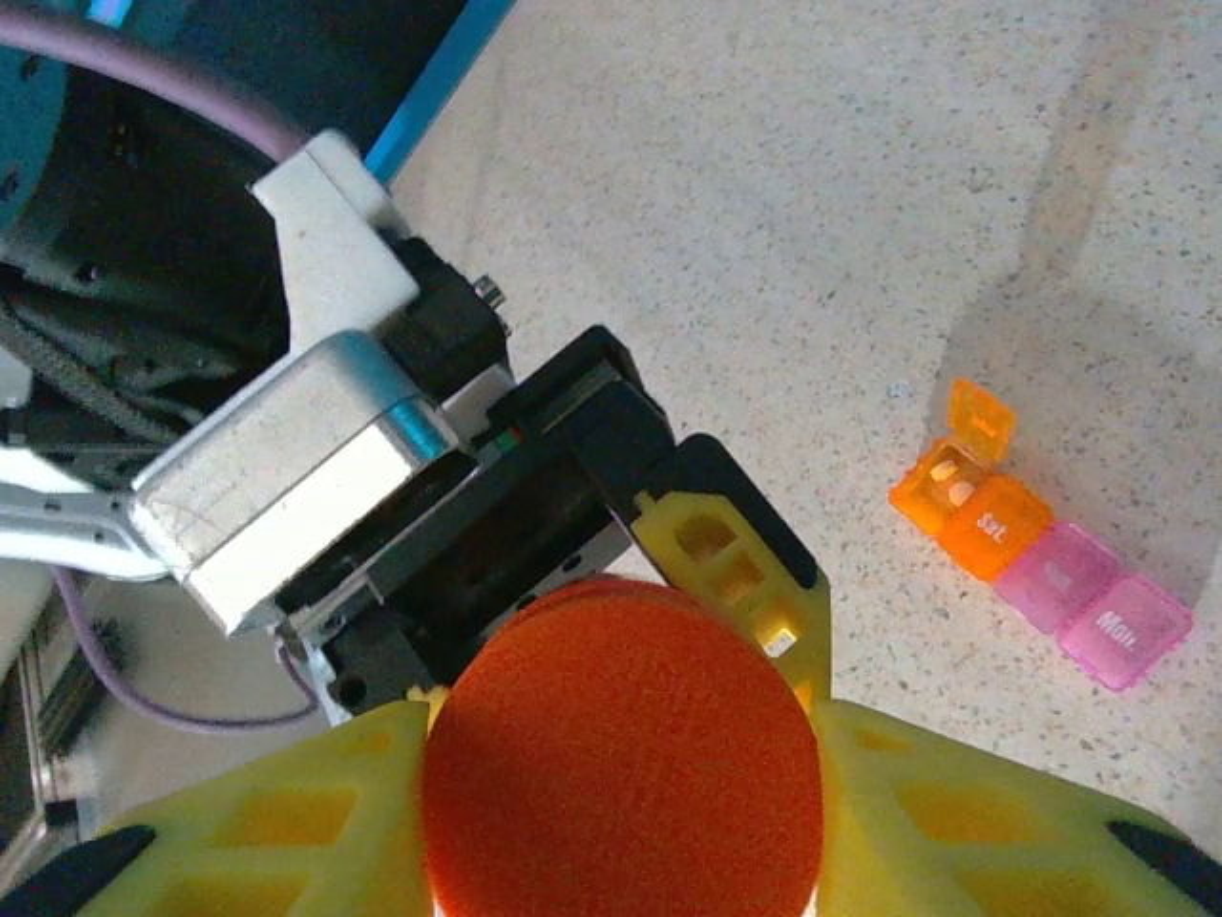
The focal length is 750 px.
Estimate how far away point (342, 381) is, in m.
0.099
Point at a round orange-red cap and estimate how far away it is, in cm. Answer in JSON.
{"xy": [621, 759], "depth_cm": 8.1}
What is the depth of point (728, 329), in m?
0.422
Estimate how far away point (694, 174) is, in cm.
45.8
